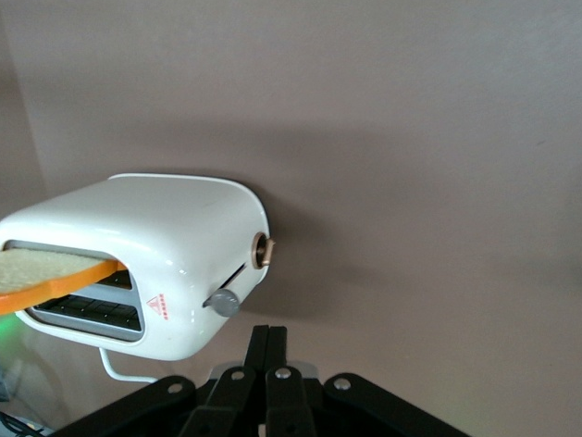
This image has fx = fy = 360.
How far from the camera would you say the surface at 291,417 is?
8.1cm
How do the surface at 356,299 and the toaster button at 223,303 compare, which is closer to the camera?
The toaster button at 223,303
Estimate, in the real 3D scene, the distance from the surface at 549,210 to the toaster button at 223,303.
29.9cm
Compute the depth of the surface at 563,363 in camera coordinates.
36.0cm
